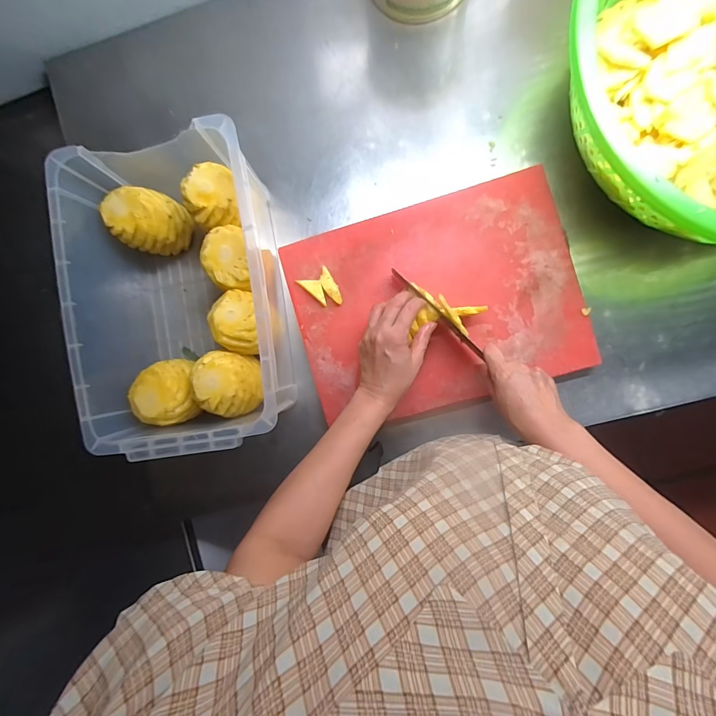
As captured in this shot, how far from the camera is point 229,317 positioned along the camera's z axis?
1.578ft

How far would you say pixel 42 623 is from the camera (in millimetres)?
926

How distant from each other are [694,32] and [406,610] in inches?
26.08

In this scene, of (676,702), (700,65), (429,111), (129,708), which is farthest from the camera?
(429,111)

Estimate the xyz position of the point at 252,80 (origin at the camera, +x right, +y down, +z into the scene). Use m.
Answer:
(-0.169, -0.442, 0.596)

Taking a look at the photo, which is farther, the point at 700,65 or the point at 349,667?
the point at 700,65

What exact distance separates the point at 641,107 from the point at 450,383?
402mm

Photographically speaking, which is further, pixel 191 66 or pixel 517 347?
pixel 191 66

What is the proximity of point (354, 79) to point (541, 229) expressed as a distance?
364mm

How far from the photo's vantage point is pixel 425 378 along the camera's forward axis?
1.807ft

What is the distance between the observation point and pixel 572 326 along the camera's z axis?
52.7cm

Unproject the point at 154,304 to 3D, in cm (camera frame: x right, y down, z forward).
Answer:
(-32.9, -8.7, 60.5)

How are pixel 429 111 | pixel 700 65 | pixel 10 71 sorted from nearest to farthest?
pixel 700 65, pixel 429 111, pixel 10 71

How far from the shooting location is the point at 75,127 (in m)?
0.576

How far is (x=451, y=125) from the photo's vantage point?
0.561 metres

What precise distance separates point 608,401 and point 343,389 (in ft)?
1.269

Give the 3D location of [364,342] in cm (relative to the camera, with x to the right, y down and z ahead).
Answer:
(0.9, -2.0, 47.8)

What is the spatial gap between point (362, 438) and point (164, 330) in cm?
38.0

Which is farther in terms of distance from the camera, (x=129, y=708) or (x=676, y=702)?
(x=129, y=708)

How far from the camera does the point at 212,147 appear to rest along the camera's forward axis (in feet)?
1.545

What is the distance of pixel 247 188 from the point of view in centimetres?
43.9

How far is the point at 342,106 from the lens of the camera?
0.578 m

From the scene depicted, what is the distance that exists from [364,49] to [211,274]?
0.422m
